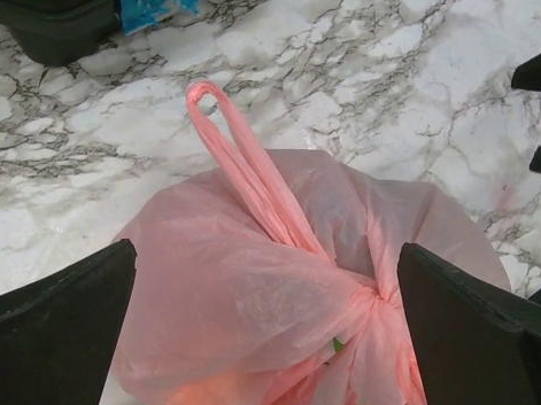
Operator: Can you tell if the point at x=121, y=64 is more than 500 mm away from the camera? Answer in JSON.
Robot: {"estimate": false}
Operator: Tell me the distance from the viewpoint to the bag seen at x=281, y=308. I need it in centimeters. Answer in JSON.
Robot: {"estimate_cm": 23.3}
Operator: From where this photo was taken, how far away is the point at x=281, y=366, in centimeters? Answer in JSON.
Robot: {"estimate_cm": 24.9}
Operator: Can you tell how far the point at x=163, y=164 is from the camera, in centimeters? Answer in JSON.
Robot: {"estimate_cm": 36.9}
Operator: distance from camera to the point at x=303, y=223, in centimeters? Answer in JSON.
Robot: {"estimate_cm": 26.8}
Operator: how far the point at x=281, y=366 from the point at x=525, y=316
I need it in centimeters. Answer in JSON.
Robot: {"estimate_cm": 18.4}
